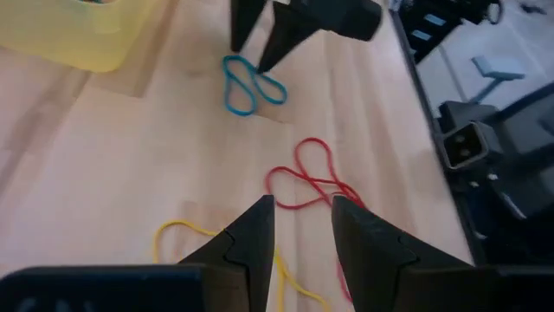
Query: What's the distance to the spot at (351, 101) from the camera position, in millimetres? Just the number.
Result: 322
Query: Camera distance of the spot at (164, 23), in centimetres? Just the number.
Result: 27.4
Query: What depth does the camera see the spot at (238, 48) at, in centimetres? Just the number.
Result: 29.2
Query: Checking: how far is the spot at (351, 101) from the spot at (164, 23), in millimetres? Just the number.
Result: 214
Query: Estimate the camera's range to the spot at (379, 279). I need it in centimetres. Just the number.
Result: 6.7
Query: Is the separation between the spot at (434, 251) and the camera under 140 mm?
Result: yes
